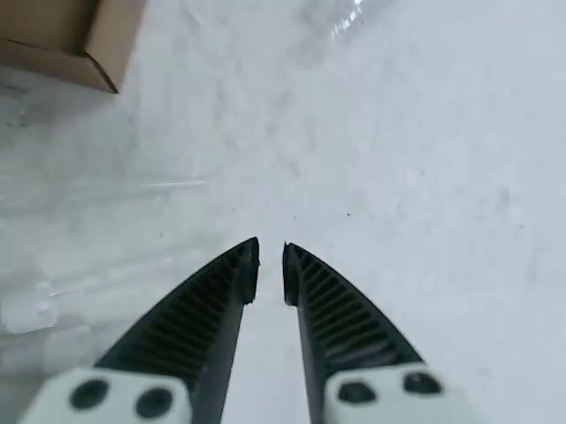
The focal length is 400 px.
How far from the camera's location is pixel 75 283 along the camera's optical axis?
221 millimetres

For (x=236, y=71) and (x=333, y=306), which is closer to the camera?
(x=333, y=306)

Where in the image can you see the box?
[71, 35]

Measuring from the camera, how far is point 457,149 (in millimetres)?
274

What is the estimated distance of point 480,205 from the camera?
0.276 meters

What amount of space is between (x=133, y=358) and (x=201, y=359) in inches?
0.58

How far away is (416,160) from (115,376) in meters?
0.233

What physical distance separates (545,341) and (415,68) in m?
0.214

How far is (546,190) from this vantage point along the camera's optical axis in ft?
0.955

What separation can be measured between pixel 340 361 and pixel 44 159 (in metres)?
0.207

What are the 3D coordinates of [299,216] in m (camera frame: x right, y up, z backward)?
(0.006, -0.003, -0.249)

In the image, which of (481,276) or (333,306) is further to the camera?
(481,276)

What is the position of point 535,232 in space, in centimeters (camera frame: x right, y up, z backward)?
(17.6, -1.5, -28.8)

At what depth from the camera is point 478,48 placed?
28.2 centimetres

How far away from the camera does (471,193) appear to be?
0.901ft

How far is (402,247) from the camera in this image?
0.262 meters

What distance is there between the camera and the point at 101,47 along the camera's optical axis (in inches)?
7.59
